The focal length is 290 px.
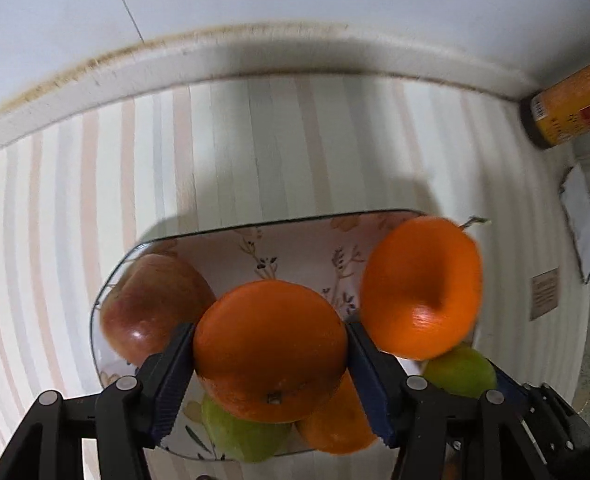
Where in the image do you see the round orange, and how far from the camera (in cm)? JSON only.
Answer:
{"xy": [269, 351], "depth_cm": 8.4}

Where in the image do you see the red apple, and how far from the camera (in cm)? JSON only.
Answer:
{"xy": [150, 302], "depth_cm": 11.4}

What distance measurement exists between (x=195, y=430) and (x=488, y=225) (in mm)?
295

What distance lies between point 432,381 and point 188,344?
137 mm

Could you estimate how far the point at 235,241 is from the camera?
0.166m

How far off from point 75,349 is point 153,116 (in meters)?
0.193

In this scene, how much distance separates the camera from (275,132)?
19.6 centimetres

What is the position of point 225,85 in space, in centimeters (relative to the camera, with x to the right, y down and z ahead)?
(-5.0, -11.9, 19.2)

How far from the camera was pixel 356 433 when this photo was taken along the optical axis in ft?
0.437

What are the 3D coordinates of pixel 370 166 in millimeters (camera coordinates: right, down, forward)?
(57, -55, 205)

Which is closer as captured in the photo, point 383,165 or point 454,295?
point 454,295

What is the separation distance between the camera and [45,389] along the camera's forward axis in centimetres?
15.4

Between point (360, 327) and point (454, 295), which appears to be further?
point (454, 295)

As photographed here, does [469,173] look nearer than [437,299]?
No

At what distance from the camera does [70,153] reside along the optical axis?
0.171m

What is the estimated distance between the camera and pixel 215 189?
18.8 cm

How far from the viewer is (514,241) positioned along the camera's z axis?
0.226 meters

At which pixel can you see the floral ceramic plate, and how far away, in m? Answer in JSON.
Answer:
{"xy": [294, 244], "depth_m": 0.177}

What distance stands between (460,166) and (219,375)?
0.802ft

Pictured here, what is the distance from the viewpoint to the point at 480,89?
0.747 ft
